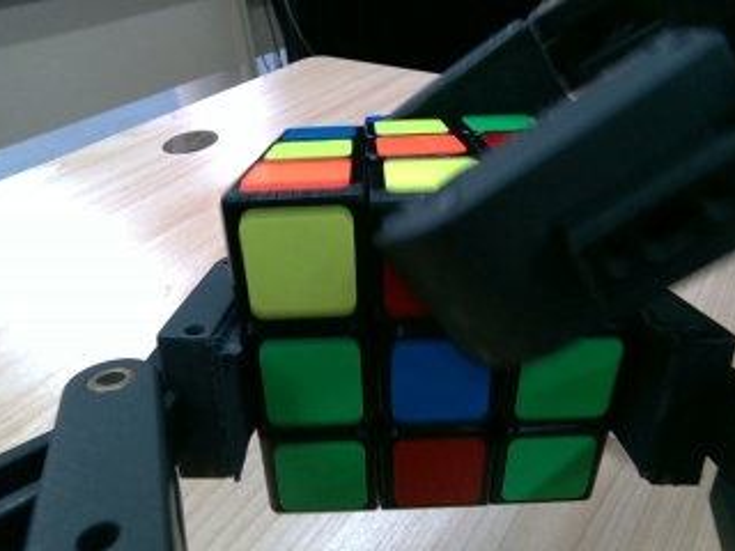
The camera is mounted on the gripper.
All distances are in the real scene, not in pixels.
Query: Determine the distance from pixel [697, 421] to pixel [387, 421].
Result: around 4.5 centimetres
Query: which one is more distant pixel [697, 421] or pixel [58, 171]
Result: pixel [58, 171]
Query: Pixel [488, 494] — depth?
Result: around 8.4 centimetres
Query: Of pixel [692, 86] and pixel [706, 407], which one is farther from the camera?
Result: pixel [706, 407]
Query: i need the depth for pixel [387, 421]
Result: around 7.9 centimetres
